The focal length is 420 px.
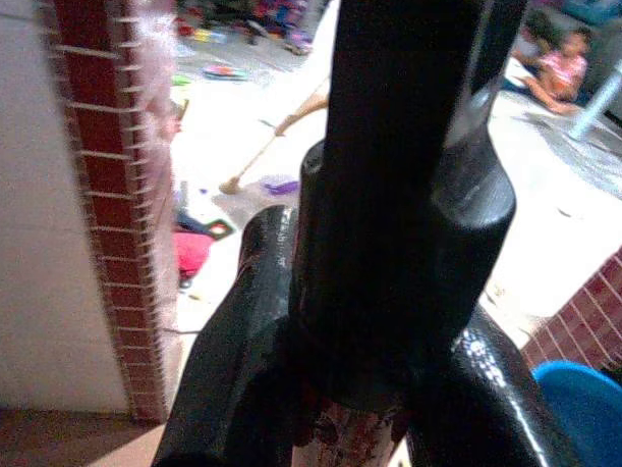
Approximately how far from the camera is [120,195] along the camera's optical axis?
17.32 inches

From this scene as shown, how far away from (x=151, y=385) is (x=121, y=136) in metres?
0.512

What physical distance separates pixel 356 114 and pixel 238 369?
37 millimetres

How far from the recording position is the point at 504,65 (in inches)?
2.03

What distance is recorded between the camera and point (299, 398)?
0.064m

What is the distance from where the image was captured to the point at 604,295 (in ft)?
2.849

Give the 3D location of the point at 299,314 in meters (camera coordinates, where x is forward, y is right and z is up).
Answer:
(0.060, -0.002, -0.012)

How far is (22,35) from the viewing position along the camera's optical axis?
33.3 centimetres

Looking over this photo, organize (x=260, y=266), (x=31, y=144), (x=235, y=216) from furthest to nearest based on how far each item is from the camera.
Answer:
(x=235, y=216) > (x=31, y=144) > (x=260, y=266)

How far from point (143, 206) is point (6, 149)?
5.39 inches

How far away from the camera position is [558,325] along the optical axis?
97.5cm

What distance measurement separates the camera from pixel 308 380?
64 millimetres

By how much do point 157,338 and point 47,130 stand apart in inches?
14.07

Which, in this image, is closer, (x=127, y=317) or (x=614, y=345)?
(x=127, y=317)

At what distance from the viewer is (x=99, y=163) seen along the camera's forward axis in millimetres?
412

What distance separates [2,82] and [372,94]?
43.2cm

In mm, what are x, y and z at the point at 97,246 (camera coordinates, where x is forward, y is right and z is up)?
(493, -256, -15)

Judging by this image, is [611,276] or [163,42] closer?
[163,42]

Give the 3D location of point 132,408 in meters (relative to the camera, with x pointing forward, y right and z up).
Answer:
(0.801, -0.346, -0.339)

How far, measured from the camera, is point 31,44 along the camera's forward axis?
0.337 metres

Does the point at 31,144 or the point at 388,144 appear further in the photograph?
the point at 31,144

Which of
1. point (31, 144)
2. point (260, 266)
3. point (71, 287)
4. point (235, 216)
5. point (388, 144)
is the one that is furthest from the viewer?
point (235, 216)
